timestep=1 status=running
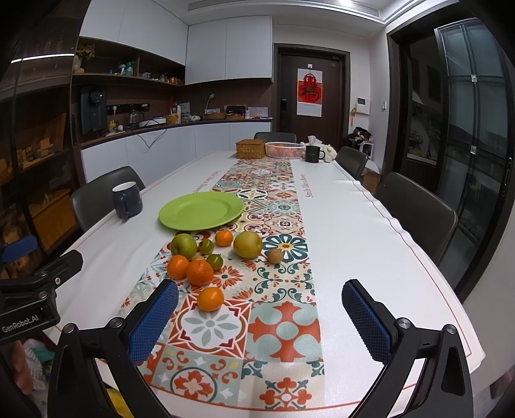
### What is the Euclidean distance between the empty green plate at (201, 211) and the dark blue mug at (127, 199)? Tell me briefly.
About 22.0 centimetres.

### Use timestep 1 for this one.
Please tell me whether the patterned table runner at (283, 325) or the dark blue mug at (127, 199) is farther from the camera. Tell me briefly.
I'd go with the dark blue mug.

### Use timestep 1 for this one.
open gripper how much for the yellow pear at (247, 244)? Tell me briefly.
I'd say 5.0 centimetres.

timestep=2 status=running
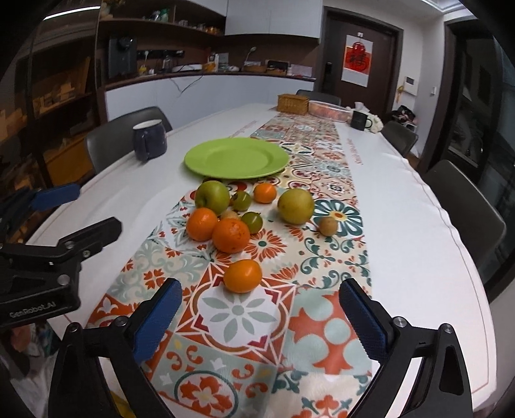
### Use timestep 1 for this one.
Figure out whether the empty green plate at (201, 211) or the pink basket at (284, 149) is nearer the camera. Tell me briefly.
Closer: the empty green plate

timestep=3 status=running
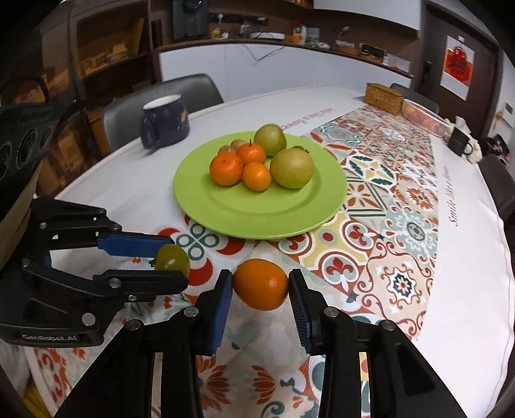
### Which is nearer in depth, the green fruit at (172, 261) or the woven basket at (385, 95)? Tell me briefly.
That would be the green fruit.

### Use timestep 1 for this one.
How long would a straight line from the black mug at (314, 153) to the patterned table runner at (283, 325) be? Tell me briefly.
Straight line: 102.3 centimetres.

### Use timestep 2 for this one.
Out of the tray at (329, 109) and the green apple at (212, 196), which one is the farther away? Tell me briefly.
Probably the tray.

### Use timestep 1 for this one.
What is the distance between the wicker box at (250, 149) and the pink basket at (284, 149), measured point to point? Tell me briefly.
Around 20.3 centimetres.

